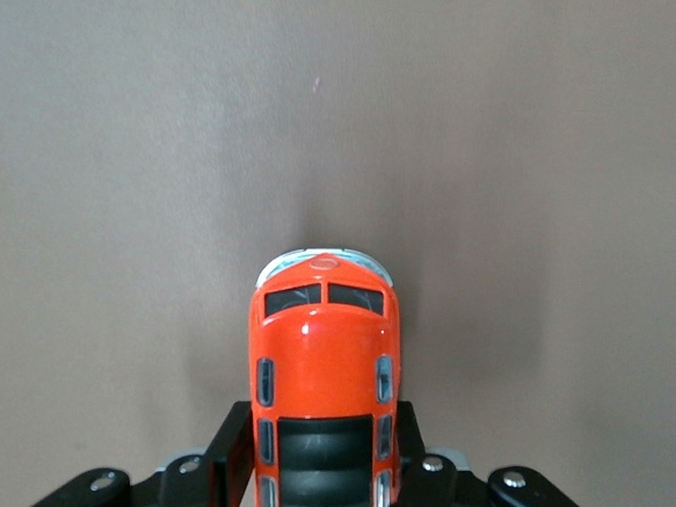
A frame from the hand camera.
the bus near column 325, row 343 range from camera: 0.123 meters
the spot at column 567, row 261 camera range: 0.183 meters
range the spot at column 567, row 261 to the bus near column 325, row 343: 0.117 meters
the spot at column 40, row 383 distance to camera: 0.179 meters
